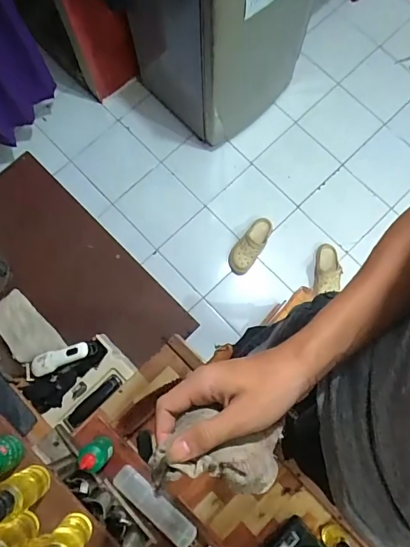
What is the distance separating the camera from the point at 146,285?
42.17 inches

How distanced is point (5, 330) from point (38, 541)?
63.2cm

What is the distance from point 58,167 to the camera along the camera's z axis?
2045 millimetres

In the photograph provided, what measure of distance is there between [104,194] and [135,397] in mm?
1330

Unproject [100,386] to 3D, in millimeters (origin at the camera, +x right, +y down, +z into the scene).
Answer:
(-239, 258, 973)

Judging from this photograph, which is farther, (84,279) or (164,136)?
(164,136)

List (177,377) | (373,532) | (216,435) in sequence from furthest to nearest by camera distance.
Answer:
(177,377) > (373,532) > (216,435)

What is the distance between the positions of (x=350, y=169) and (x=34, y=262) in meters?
1.502

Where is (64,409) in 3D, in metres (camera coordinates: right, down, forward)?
(-0.318, 0.307, 0.966)

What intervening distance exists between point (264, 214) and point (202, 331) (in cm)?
65.8

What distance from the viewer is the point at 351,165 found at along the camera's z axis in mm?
1979

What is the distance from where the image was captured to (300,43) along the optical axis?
6.186ft

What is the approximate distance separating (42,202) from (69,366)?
1.360 feet

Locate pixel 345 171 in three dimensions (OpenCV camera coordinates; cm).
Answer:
(64.9, -47.2, 197.3)

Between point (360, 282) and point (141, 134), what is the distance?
71.27 inches

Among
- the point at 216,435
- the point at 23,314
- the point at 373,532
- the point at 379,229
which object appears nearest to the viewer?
the point at 216,435

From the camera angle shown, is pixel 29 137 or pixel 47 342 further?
pixel 29 137

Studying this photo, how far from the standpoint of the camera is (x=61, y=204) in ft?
3.541

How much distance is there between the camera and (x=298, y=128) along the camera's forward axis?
1.971m

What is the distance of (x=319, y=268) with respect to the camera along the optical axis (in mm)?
1795

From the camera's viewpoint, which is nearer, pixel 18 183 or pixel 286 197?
pixel 18 183

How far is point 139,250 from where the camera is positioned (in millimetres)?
1968

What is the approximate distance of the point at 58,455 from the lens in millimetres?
723
